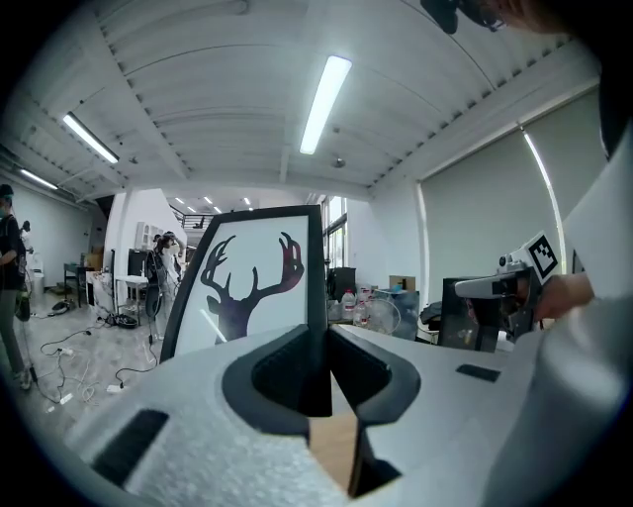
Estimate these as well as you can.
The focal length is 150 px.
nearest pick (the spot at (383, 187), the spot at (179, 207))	spot at (383, 187)
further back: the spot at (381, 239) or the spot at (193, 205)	spot at (193, 205)
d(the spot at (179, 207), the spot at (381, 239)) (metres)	8.6
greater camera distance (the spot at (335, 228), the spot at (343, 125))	spot at (335, 228)
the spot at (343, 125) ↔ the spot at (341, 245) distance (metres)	4.3
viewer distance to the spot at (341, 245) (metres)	5.6
